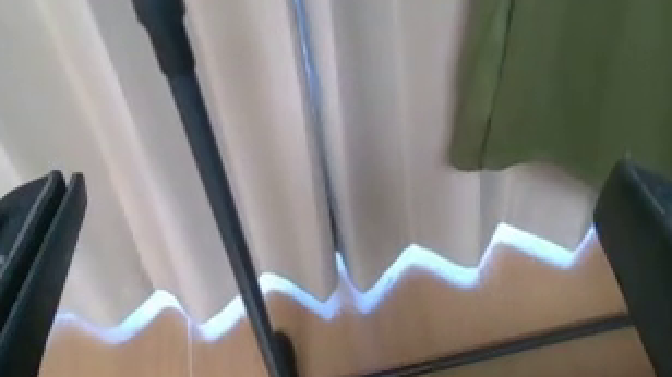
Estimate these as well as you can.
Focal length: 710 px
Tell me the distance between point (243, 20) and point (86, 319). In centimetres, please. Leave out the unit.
70.5
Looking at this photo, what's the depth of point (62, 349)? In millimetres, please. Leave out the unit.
1229
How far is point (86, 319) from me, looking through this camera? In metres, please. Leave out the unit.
1.205
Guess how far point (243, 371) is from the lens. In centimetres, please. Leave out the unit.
116.6
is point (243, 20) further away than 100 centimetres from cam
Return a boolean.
false
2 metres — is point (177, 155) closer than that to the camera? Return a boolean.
true
